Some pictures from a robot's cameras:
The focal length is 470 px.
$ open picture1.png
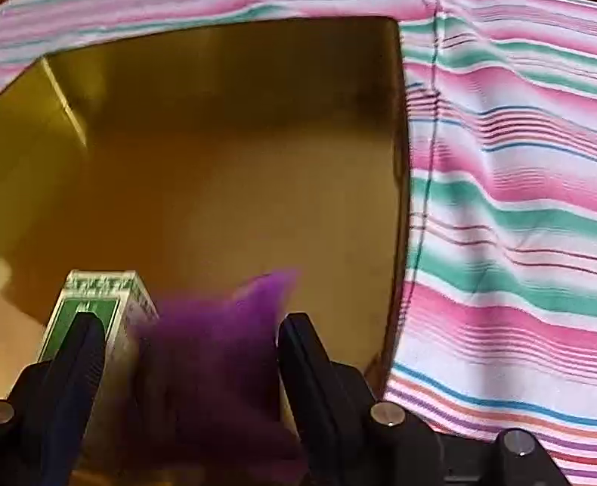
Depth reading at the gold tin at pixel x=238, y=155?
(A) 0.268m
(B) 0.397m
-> A
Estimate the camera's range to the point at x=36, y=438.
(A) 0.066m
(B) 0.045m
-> A
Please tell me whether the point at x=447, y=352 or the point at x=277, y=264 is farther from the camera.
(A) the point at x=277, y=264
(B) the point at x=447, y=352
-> A
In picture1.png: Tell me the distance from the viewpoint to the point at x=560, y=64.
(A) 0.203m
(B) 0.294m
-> B
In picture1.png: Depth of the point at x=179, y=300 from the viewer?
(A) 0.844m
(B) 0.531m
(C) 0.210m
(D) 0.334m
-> C
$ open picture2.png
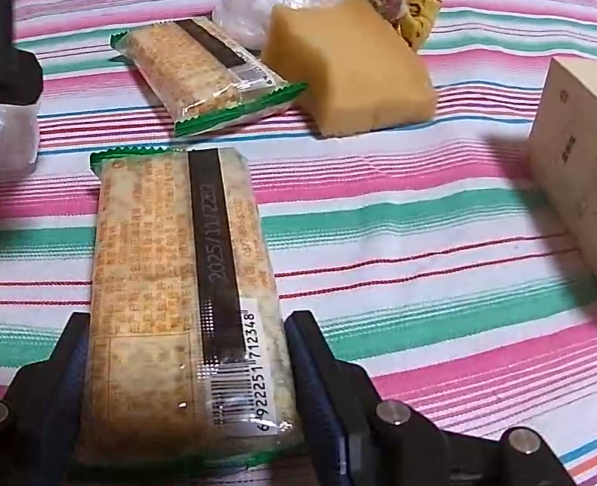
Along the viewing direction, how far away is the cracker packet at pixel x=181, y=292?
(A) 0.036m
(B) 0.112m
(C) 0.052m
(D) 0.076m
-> B
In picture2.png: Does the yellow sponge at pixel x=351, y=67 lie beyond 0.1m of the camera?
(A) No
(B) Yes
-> B
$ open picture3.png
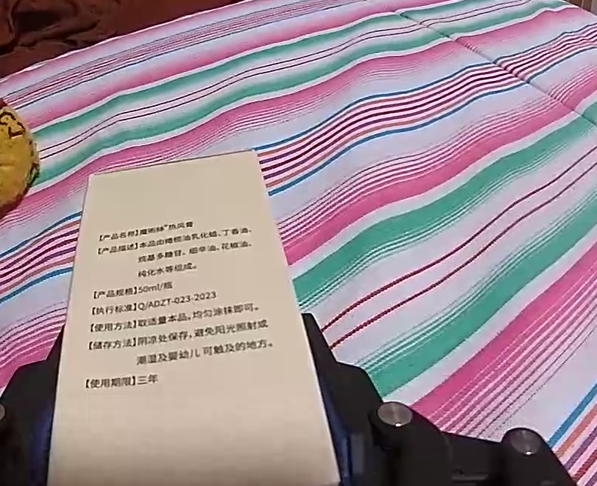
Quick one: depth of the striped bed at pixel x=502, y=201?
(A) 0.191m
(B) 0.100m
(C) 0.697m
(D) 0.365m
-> A
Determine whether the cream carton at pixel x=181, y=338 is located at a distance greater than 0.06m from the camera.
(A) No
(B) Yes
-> B
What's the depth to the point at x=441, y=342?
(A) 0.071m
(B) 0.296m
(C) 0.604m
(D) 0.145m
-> D
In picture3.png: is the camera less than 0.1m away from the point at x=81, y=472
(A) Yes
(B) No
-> A
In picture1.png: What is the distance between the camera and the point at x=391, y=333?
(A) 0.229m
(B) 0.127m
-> B
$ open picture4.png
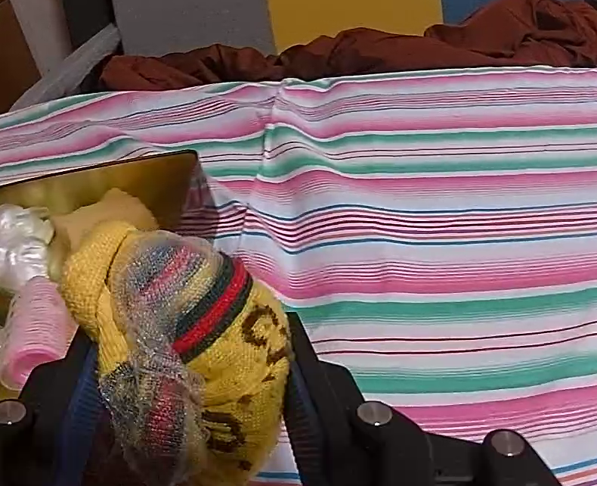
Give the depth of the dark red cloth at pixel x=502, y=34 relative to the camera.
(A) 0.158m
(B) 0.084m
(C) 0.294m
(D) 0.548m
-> D
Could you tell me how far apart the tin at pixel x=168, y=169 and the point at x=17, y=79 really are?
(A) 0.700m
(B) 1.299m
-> B
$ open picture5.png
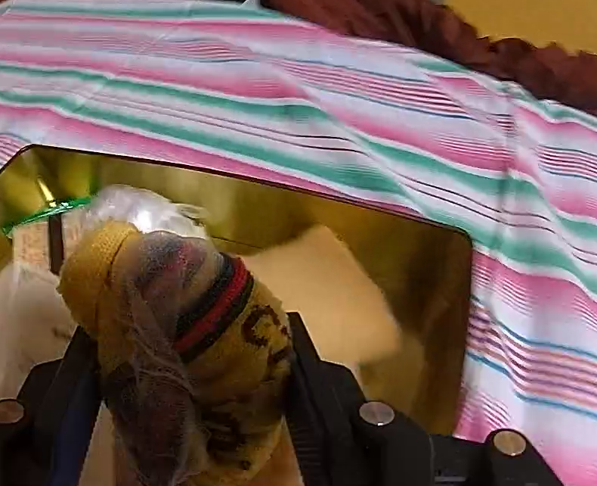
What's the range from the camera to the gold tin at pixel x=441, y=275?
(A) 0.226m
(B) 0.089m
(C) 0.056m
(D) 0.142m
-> A
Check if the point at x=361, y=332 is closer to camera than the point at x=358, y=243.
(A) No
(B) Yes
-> B
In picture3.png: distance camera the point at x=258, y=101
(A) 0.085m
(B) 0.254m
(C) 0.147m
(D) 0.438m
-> B
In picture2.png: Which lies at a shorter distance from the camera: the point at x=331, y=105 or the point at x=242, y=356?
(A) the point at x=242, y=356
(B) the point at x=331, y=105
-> A
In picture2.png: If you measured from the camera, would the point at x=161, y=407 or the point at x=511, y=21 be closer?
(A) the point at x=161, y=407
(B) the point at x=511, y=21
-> A
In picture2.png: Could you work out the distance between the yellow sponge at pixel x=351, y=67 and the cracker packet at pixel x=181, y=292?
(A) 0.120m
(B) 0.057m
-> A
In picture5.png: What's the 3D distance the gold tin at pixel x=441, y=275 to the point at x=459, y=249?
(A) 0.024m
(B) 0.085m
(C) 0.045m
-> A
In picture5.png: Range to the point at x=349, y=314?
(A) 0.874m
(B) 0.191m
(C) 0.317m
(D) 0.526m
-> B
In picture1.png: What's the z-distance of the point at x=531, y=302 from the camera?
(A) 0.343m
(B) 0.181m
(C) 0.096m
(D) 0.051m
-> B
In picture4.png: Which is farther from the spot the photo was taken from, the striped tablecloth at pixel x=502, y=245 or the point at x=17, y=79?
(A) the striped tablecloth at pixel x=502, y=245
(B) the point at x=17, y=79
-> B
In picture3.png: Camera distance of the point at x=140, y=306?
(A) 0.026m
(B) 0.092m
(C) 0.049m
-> B
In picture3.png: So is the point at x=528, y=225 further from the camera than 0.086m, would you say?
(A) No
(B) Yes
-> B
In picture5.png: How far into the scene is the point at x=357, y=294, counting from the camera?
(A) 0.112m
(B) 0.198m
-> B
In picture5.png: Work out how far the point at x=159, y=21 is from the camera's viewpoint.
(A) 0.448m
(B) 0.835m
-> A
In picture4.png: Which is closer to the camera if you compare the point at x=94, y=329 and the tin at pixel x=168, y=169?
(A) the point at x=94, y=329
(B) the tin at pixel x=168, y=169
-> A
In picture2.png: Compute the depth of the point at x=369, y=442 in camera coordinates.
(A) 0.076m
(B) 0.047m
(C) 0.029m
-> A
